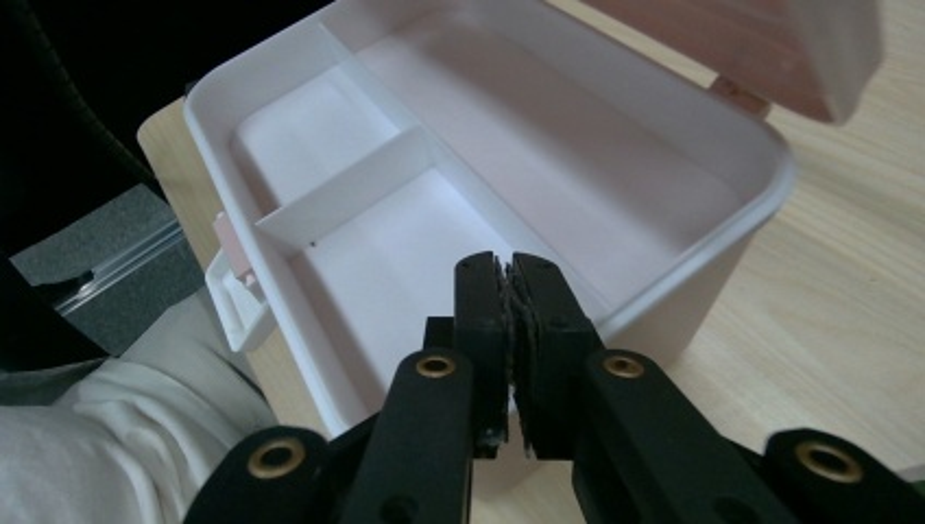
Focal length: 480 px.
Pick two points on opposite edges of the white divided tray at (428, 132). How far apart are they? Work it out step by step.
Actual size ≈ 16.1 cm
Edges: (256, 272), (678, 76)
Size in the image = √((678 − 256)² + (272 − 76)²) = 465 px
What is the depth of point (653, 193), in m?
0.170
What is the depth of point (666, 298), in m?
0.126
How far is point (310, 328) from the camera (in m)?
0.160
